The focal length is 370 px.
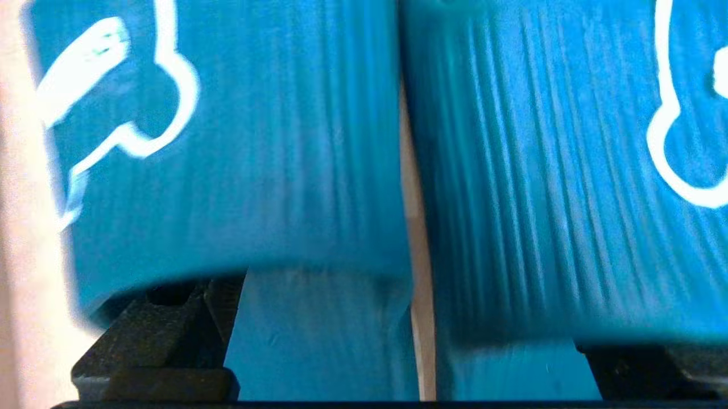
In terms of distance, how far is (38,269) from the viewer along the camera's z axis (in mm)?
189

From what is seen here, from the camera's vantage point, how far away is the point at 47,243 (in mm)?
185

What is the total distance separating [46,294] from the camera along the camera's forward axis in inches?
7.59

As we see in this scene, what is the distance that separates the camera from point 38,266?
0.188 meters
